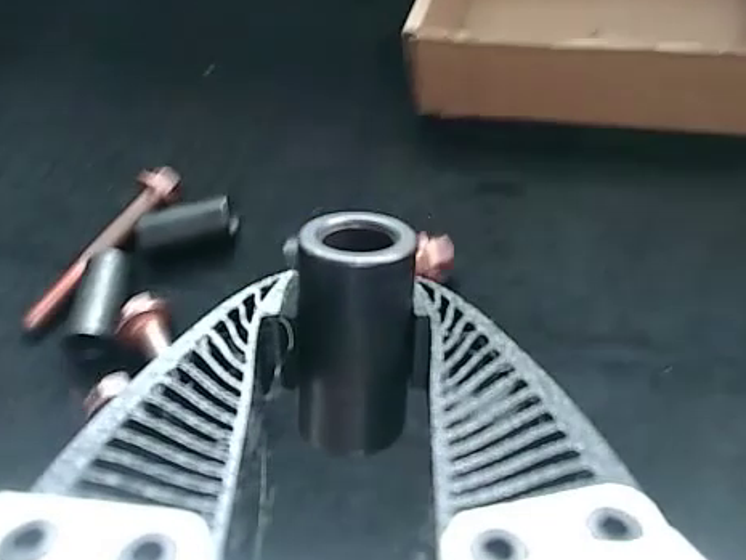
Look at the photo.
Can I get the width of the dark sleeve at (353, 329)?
20 mm
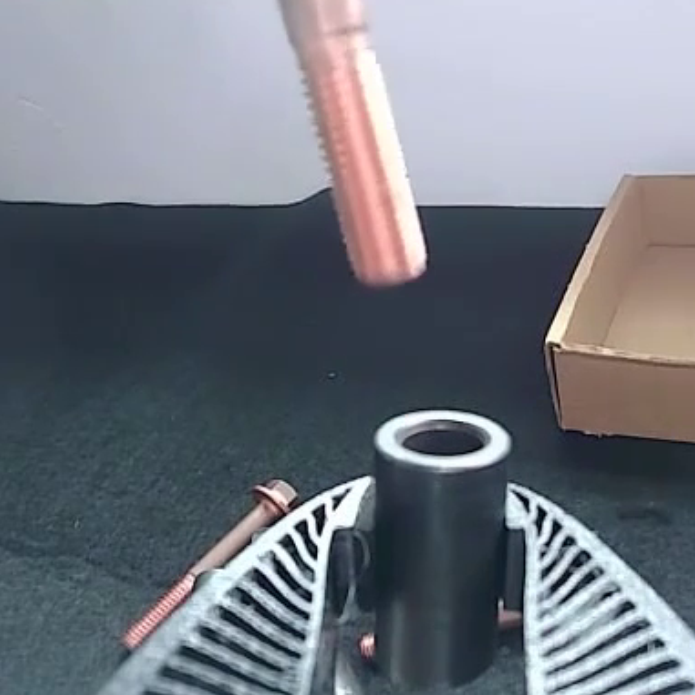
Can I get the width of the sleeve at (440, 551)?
20 mm
